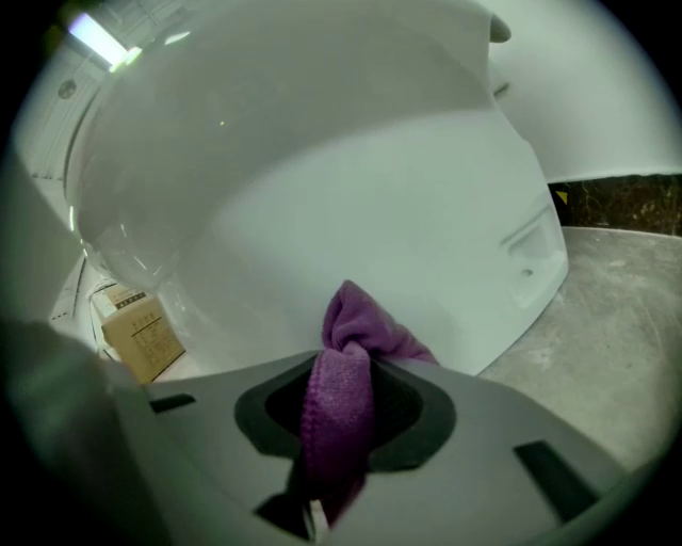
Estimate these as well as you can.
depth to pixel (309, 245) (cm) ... 20.2
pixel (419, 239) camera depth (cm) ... 21.0
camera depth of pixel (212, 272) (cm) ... 19.4
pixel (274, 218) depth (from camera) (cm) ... 20.3
